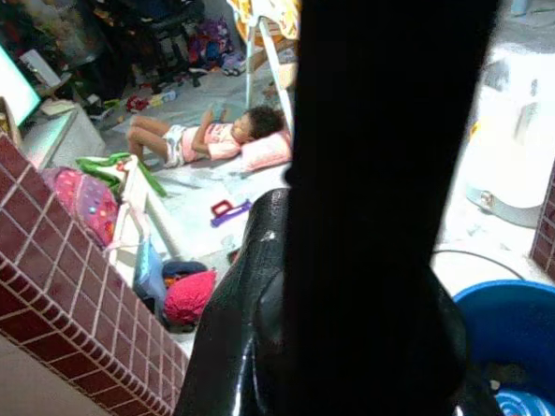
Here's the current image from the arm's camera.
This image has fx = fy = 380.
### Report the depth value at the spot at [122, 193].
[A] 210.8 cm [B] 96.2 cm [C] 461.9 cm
[B] 96.2 cm

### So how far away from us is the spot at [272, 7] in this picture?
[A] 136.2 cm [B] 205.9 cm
[A] 136.2 cm

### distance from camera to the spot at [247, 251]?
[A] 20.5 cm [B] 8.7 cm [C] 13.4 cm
[B] 8.7 cm

